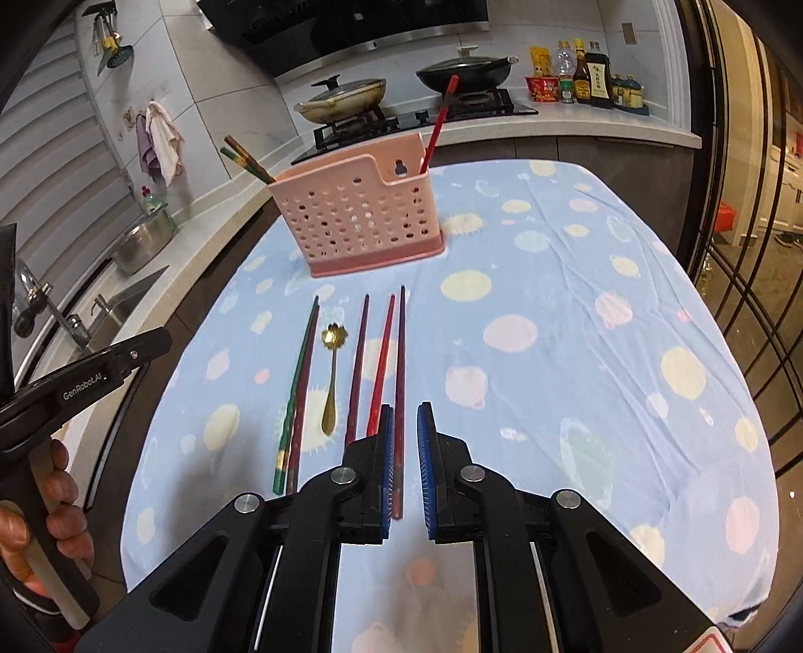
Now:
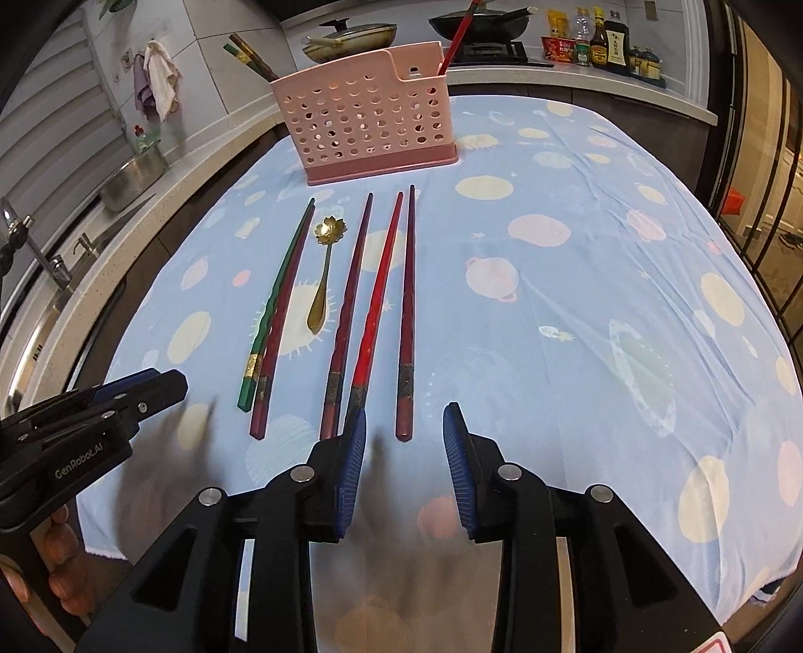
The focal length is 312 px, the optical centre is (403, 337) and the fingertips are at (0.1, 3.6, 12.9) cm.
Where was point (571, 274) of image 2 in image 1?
[534, 377]
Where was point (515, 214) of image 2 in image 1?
[491, 317]
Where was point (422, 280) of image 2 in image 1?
[410, 391]
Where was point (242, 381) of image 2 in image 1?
[274, 473]
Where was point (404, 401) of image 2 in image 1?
[397, 492]
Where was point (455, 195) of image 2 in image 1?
[440, 296]
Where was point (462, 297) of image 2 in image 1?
[442, 406]
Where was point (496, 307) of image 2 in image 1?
[468, 414]
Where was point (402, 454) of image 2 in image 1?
[395, 528]
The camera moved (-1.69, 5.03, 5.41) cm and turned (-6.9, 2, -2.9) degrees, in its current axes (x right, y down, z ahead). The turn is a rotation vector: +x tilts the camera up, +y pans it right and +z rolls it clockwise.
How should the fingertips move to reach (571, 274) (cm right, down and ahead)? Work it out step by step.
Match in image 1: (534, 377)
Lens distortion: too large to triangulate
Estimated depth: about 18.2 cm
Right of the camera: about 11.2 cm
Down from the camera: about -4.2 cm
Offset = (right, down, depth) - fingertips = (11.2, -4.2, 18.2) - (0.1, 3.6, 12.9) = (11.1, -7.8, 5.3) cm
Is that point where the fingertips would close? no
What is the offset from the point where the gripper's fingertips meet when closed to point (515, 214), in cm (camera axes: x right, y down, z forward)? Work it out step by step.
Match in image 1: (491, 317)
Lens distortion: too large to triangulate
Estimated depth: about 22.8 cm
Right of the camera: about 9.1 cm
Down from the camera: about -10.0 cm
Offset = (right, down, depth) - fingertips = (9.1, -10.0, 22.8) - (0.1, 3.6, 12.9) = (9.0, -13.6, 9.9) cm
Is that point where the fingertips would close? no
